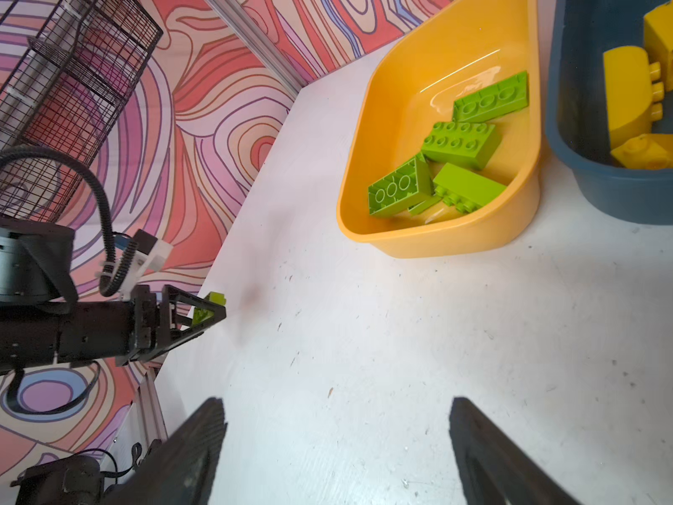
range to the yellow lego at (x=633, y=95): 169 millimetres.
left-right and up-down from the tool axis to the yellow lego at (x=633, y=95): Right: 183 millimetres / up: 89 millimetres.
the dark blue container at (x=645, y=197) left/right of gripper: Right.
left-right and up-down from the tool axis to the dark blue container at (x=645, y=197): Right: 154 millimetres / up: 48 millimetres.
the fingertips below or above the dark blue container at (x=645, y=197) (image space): Below.
